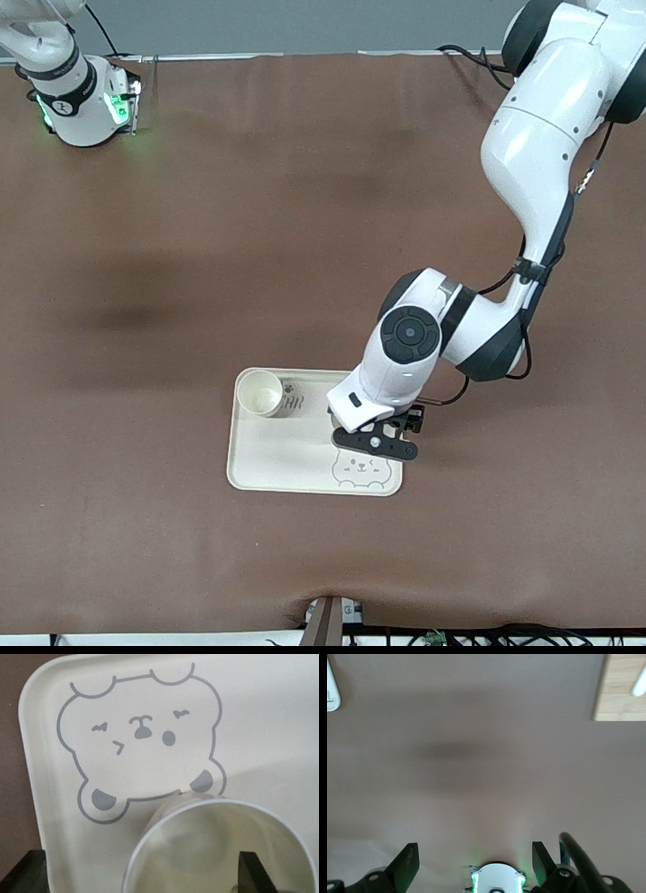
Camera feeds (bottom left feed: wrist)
To center the tray at <314, 707> on the gripper's axis, what sideways and vertical motion is required?
10.8 cm to the right / 8.2 cm up.
Camera-to-tray at <314, 707> range?
21.3 cm.
